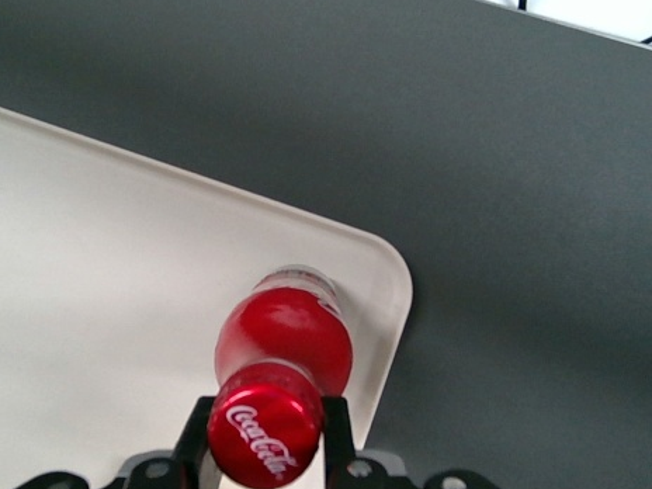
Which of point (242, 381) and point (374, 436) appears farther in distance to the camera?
point (374, 436)

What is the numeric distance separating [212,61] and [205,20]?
2.8cm

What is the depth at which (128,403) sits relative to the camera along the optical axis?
0.315 meters

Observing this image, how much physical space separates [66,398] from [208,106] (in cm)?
19.8

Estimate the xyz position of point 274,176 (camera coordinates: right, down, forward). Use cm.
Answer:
(-3.2, -4.2, 33.0)

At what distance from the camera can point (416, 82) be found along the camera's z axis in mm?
338

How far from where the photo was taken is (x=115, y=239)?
1.068 ft

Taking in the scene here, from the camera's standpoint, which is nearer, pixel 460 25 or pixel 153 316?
pixel 153 316

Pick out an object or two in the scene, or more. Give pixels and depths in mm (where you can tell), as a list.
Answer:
- tray (11, 311): 321 mm
- coke bottle (281, 350)

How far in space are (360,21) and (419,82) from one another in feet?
0.178

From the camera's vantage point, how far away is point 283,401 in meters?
0.125

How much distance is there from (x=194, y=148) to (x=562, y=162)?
0.225m

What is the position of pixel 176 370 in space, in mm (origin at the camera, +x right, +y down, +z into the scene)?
(-89, 75, 317)

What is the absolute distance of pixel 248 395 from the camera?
12.4cm

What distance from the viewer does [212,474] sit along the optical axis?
144 millimetres

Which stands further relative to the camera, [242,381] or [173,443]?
[173,443]

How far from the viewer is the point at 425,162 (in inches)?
13.08

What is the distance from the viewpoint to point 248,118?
1.096 feet
